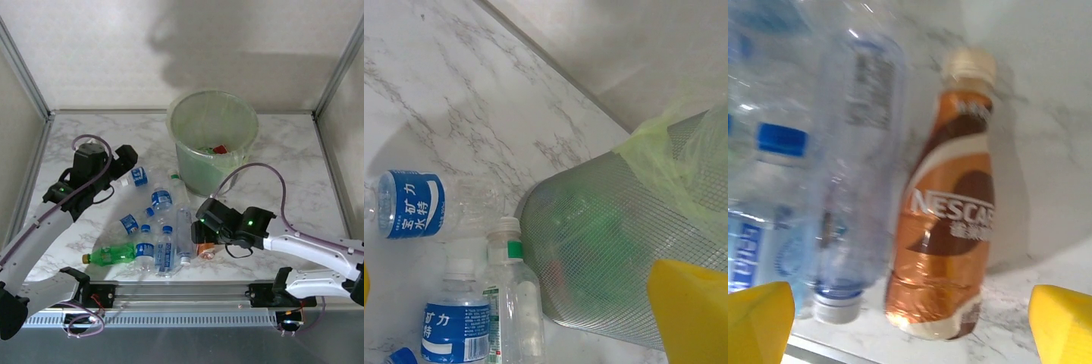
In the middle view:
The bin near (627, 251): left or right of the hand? right
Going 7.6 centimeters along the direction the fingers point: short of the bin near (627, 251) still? yes
